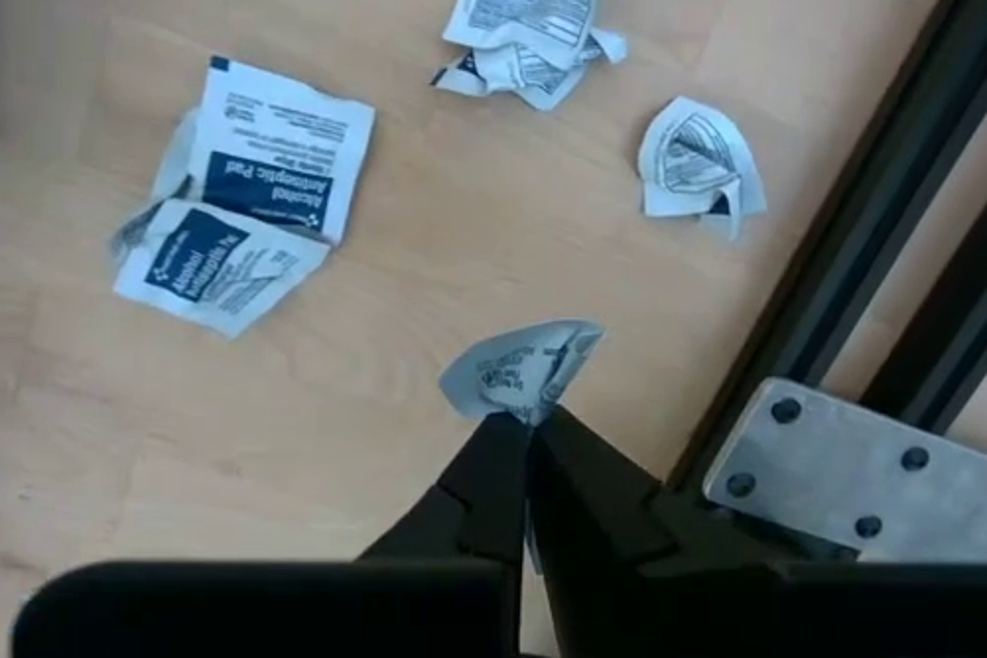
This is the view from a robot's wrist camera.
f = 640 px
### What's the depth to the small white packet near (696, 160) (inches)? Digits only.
7.8

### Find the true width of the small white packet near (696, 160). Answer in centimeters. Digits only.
4.1

